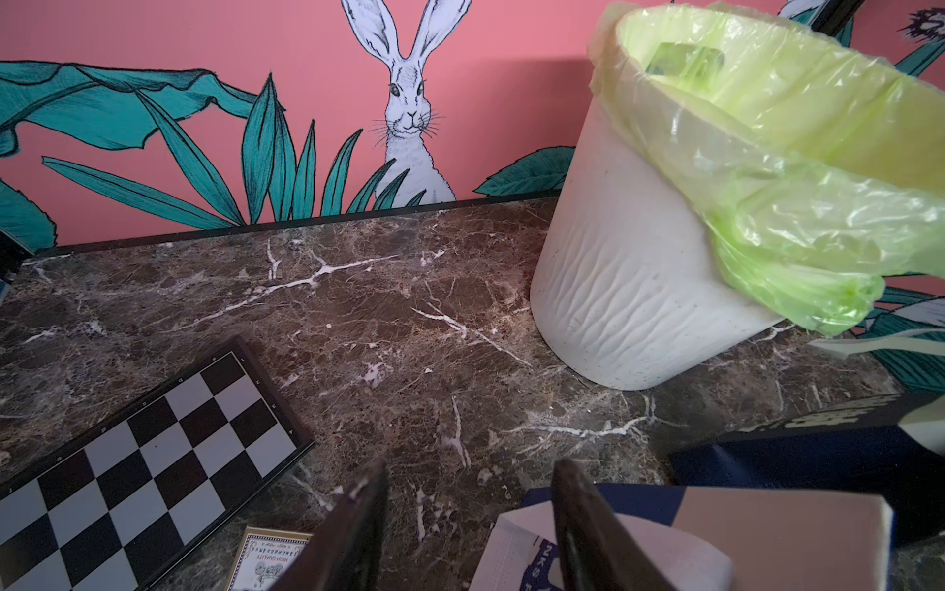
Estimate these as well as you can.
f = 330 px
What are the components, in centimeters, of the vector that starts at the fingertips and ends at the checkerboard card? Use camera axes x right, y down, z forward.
-28.8, 12.0, 17.4
